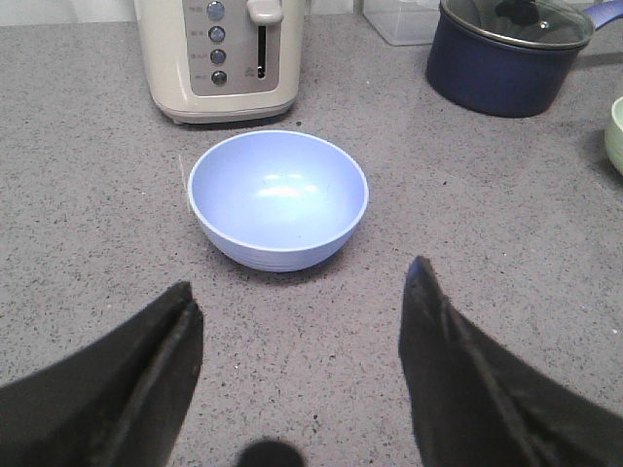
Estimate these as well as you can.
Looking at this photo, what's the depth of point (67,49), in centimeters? About 57.9 cm
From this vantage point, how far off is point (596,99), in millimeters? About 597 mm
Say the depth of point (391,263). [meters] About 0.383 m
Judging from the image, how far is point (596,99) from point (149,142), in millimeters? About 532 mm
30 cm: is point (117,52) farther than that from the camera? Yes
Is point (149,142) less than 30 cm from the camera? No
